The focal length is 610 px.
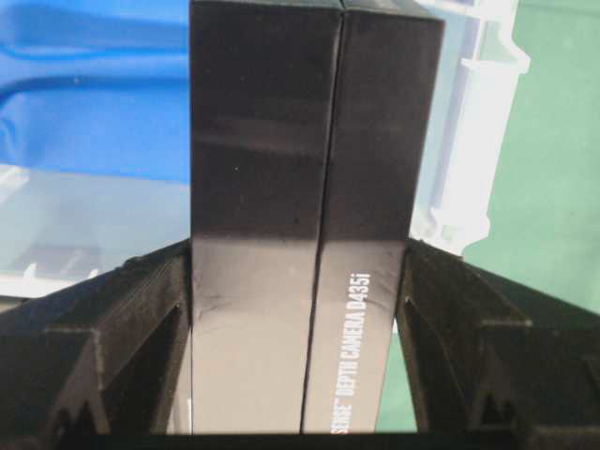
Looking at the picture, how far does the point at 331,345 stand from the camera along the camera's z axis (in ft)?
0.50

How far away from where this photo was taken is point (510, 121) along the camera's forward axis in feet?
1.41

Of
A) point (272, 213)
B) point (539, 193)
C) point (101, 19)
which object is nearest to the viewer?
point (272, 213)

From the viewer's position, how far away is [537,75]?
41.8 cm

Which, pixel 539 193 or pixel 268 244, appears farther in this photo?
pixel 539 193

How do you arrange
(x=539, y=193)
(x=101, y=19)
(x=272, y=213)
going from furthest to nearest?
(x=539, y=193) → (x=101, y=19) → (x=272, y=213)

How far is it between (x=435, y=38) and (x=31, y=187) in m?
0.36

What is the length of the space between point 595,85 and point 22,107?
1.269 ft

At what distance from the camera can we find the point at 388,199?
0.442 feet

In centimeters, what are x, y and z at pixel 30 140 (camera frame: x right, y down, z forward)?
(-17.7, -6.2, 40.6)

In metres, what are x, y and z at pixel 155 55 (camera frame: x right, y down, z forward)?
(-0.090, -0.113, 0.390)

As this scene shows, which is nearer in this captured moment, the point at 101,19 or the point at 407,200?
the point at 407,200

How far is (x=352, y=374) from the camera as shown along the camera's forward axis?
155 millimetres

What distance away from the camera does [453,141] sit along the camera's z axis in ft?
0.90

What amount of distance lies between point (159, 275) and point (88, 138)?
1.031 ft

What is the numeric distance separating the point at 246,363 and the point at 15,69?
322 mm

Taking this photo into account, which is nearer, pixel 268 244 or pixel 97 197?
pixel 268 244

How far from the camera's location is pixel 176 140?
406mm

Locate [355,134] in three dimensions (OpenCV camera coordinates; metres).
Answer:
(0.012, -0.020, 0.127)

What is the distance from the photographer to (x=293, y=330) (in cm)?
14.9

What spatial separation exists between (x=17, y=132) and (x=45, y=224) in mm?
64

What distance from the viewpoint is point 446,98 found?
308 millimetres
